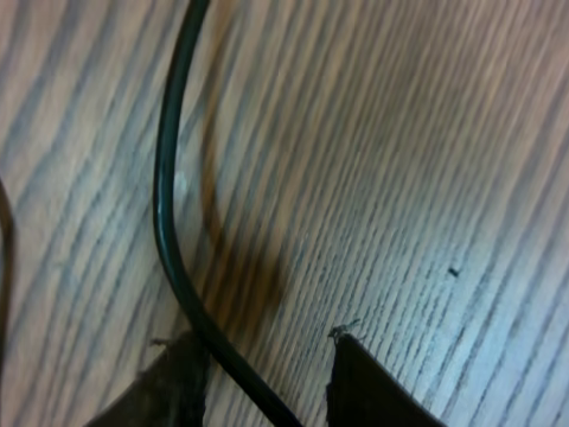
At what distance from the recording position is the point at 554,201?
0.395 ft

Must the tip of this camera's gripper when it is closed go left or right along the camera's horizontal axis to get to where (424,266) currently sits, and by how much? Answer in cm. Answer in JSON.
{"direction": "right", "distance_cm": 4.6}

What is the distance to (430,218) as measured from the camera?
119 mm

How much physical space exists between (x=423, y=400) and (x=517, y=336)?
0.037 meters

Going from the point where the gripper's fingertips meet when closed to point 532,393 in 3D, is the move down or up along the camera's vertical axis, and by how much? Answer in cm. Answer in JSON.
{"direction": "down", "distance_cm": 2.5}

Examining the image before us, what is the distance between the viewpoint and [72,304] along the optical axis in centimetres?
11.7

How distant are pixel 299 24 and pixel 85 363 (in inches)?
4.81

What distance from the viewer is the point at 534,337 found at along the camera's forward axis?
126 millimetres

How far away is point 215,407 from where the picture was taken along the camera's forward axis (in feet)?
0.405

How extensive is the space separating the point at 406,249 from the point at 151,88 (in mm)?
90

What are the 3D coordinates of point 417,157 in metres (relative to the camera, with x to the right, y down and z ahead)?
(0.040, -0.017, 0.117)

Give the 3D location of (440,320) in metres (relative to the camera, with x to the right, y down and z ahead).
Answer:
(0.050, 0.034, 0.124)

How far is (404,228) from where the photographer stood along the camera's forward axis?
0.119m

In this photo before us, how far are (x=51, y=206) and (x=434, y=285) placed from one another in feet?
0.393

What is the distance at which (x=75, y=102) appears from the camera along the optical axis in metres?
0.109

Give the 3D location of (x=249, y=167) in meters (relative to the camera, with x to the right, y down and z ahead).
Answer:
(-0.010, -0.014, 0.114)

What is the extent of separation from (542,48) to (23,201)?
161mm

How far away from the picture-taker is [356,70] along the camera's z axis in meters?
0.112

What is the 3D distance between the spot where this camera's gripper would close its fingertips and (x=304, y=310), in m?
0.028

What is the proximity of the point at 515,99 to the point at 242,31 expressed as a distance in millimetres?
83

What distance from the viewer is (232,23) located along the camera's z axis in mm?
109

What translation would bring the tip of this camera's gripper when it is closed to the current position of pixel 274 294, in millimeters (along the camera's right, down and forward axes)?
(-1, -9, 25)
